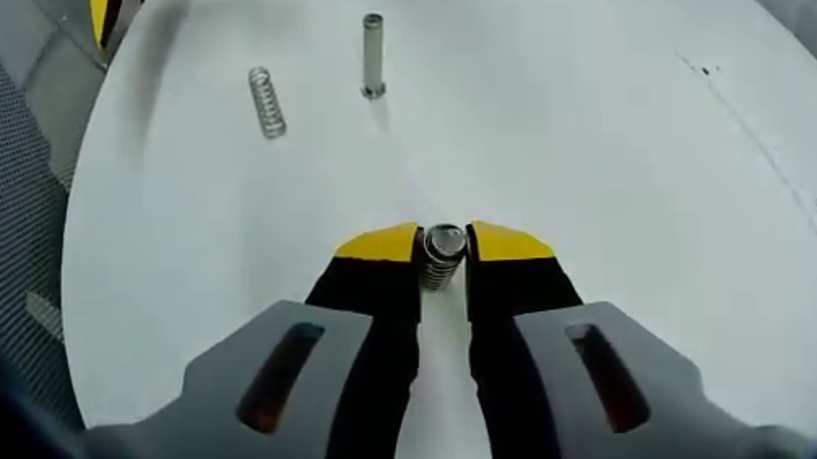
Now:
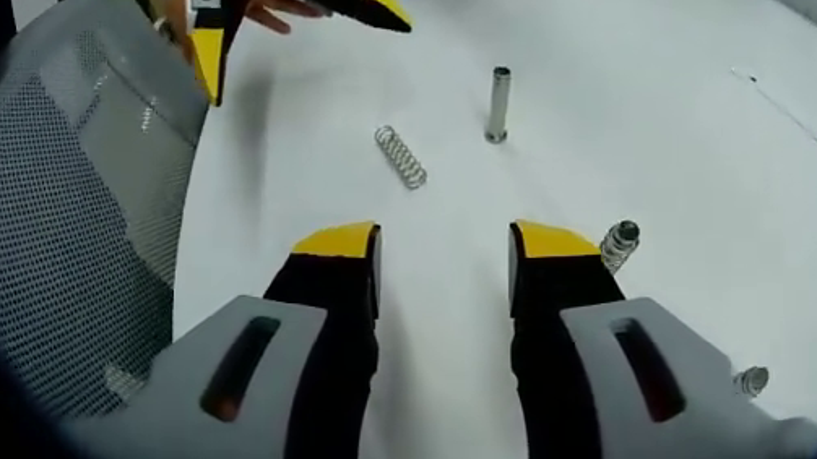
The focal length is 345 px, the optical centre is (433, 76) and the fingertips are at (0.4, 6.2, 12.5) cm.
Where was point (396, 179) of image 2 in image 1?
[258, 125]
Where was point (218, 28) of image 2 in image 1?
out of view
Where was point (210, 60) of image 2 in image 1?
[98, 6]
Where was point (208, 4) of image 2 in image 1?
out of view
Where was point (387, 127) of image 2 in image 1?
[261, 69]
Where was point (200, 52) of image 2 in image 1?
out of view
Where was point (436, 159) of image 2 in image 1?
[300, 109]
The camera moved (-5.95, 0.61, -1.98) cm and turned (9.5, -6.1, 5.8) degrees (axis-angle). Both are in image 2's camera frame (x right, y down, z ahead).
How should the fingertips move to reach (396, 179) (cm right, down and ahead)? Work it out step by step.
Same point in image 1: (258, 125)
Lens distortion: too large to triangulate
Depth by eye: about 22.0 cm
Right of the camera: about -2.4 cm
Down from the camera: about 6.8 cm
From the fingertips = (right, down, depth) - fingertips = (-2.4, 6.8, 22.0) - (0.4, 6.2, 12.5) = (-2.8, 0.6, 9.5) cm
Between the fingers? no
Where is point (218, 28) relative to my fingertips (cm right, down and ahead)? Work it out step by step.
Same point in image 1: out of view, so can't triangulate
Depth by eye: about 17.3 cm
Right of the camera: about -12.6 cm
Down from the camera: about -2.8 cm
From the fingertips = (right, down, depth) - fingertips = (-12.6, -2.8, 17.3) - (0.4, 6.2, 12.5) = (-13.0, -9.0, 4.8) cm
Between the fingers? no
